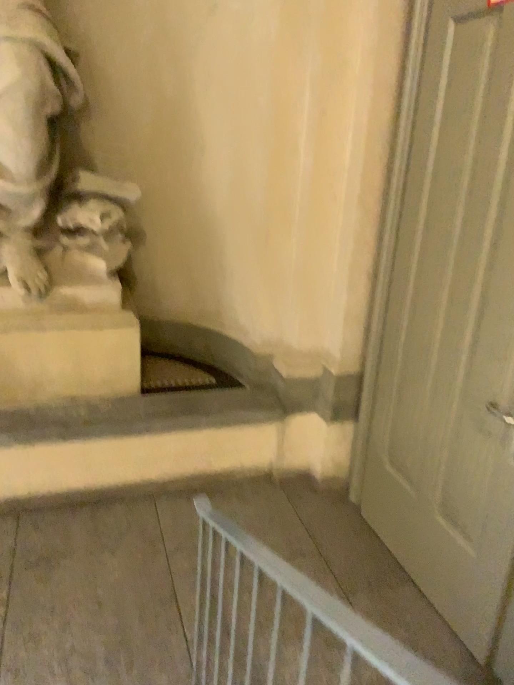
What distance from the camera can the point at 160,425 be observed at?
3092 mm

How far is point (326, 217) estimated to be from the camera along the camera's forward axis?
3068mm

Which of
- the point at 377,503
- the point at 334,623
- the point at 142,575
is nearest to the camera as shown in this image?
the point at 334,623

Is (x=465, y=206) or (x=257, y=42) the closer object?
(x=465, y=206)

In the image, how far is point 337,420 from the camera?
3.33 meters

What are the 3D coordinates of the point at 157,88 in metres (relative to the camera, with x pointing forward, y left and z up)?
(3.54, 0.62, 1.57)

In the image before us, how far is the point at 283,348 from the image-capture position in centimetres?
341

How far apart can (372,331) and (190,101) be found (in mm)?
1825

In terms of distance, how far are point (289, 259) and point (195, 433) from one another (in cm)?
111

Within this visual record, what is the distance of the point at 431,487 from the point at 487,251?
1.05m

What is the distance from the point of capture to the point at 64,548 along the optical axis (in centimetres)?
277

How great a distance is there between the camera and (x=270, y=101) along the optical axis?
10.1ft

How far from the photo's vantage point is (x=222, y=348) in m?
3.74

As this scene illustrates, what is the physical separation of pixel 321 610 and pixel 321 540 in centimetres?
236

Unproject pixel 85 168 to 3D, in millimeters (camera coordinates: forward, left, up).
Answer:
(3717, 1122, 1120)

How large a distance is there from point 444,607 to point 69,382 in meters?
2.17

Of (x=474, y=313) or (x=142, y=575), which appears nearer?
(x=474, y=313)

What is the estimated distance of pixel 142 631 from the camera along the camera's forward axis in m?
2.33

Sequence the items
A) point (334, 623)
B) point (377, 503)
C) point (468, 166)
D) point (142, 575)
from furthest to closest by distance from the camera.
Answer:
point (377, 503)
point (142, 575)
point (468, 166)
point (334, 623)

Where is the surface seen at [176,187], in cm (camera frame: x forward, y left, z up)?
(370, 53, 99)

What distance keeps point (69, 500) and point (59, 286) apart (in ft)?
3.88

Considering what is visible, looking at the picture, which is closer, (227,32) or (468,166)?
(468,166)

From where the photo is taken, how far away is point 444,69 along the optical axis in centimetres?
231
